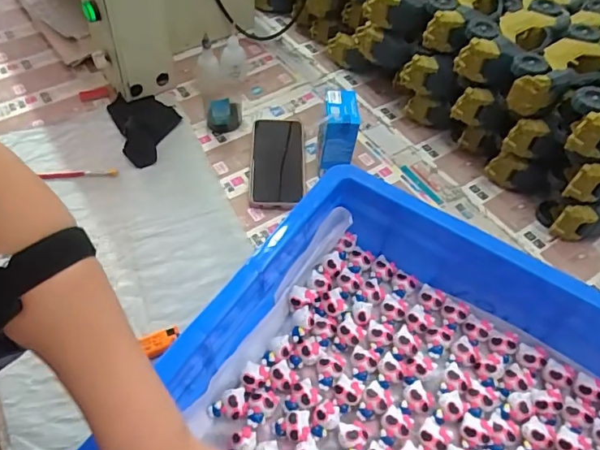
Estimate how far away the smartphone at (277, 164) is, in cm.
70.0
